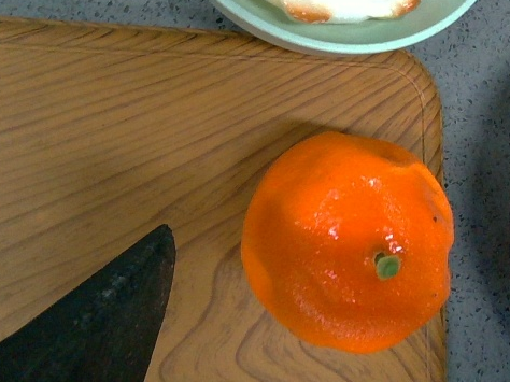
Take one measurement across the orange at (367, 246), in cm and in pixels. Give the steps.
Actual size ~ 6.4 cm
Edge pixels: (245, 222), (447, 262)
Size in the image = sqrt((447 - 245)**2 + (262 - 222)**2) = 206 px
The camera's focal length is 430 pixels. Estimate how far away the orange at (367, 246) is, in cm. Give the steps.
Depth = focal length * actual size / size in the image = 430 * 6.4 / 206 = 13.4 cm
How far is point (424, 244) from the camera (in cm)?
12.7
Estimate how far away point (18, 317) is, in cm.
14.3
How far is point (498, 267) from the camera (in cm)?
20.6
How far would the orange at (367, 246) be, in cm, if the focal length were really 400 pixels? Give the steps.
Depth = focal length * actual size / size in the image = 400 * 6.4 / 206 = 12.4 cm
